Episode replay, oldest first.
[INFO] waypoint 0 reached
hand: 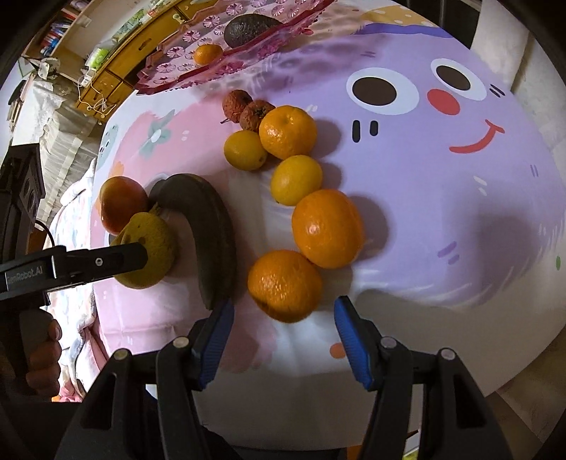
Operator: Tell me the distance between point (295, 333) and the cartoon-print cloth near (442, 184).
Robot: 15.2 cm
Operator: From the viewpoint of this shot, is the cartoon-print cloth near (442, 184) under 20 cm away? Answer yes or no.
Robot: yes
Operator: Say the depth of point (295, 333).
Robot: 14.6 cm
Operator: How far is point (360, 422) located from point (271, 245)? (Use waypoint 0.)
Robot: 16.1 cm
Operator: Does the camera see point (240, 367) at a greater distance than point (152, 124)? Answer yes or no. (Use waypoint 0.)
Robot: no
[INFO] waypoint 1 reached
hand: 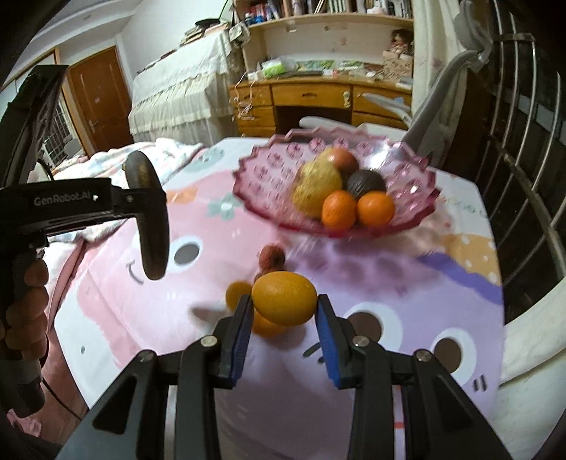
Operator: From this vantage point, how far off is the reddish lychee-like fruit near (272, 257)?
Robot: 23.2 cm
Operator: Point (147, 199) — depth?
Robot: 14.1 cm
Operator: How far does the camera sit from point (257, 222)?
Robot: 30.9 cm
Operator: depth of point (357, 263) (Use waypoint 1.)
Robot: 24.2 cm
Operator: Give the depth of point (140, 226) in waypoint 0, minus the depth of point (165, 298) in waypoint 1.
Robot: -9.5 cm
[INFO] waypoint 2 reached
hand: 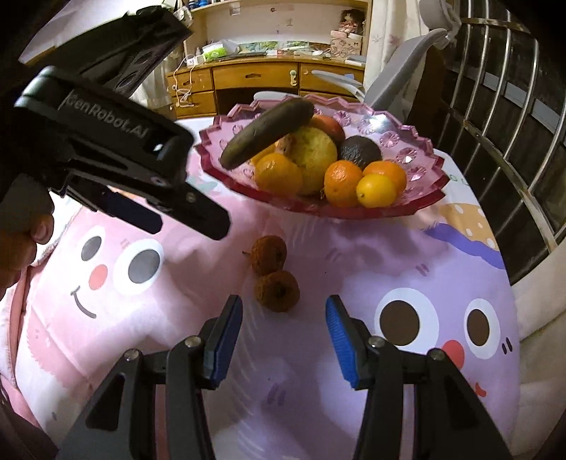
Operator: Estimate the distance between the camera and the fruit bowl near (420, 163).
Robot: 20.5 cm
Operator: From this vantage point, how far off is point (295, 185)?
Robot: 17.1 cm
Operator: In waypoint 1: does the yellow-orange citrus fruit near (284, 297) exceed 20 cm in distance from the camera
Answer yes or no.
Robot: no
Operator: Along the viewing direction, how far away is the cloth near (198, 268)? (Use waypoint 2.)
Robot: 18.6 cm
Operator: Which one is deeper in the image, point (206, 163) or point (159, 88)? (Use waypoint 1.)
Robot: point (159, 88)
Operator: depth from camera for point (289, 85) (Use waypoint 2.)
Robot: 90.7 cm
